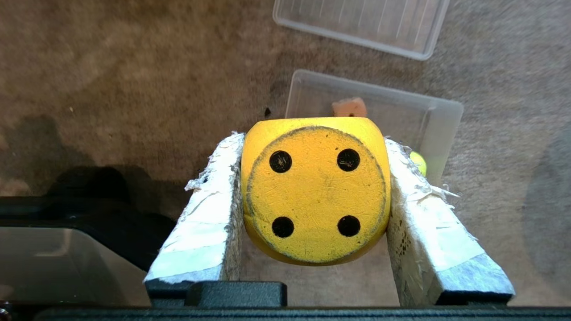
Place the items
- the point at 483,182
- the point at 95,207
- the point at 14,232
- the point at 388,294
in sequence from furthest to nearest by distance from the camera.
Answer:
the point at 388,294 > the point at 483,182 > the point at 95,207 > the point at 14,232

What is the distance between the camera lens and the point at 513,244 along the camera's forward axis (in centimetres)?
58.4

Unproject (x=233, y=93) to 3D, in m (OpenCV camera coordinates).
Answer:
(-0.092, -0.126, 0.511)

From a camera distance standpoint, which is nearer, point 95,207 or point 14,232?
point 14,232

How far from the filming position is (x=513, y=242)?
22.95 inches

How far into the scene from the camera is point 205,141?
0.53 meters

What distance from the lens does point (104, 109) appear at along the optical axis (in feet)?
1.71

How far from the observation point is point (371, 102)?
0.50m

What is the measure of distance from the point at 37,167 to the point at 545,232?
1.01m

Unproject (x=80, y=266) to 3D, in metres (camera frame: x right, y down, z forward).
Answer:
(-0.220, 0.109, 0.310)

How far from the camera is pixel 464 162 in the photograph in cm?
53.6

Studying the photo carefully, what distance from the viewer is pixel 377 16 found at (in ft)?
1.55

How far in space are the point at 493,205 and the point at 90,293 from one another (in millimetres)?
669

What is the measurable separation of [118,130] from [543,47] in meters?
0.76

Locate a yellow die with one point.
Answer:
(315, 187)

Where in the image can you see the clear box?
(441, 116)

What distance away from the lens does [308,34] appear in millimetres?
484

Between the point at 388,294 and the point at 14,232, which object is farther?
the point at 388,294

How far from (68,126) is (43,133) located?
0.165ft
